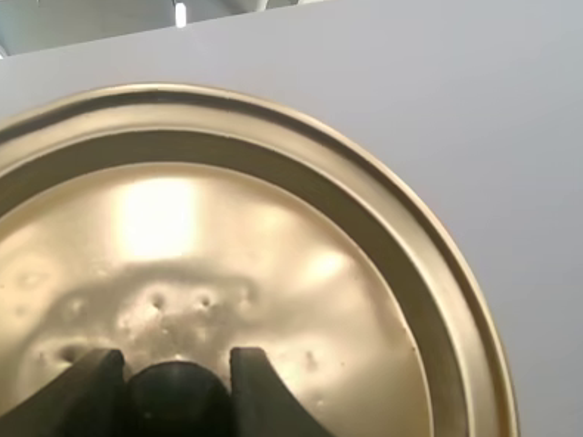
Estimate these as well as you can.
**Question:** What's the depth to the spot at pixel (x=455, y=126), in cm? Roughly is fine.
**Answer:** ~44 centimetres

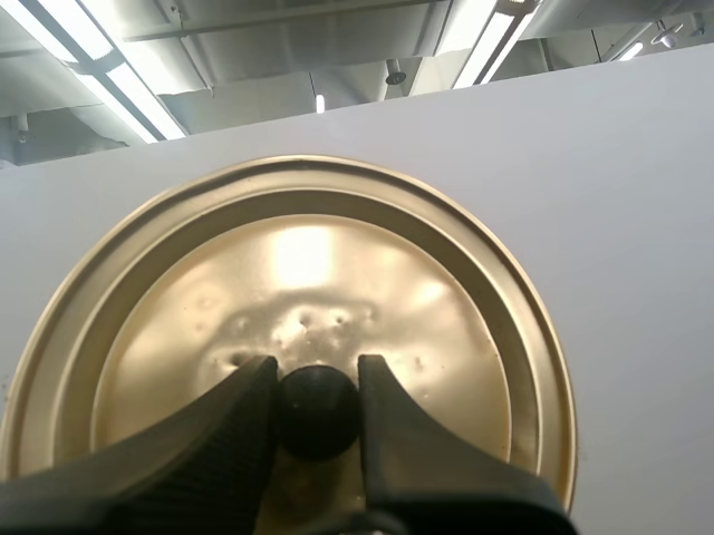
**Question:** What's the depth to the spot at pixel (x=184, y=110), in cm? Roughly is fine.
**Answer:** ~281 centimetres

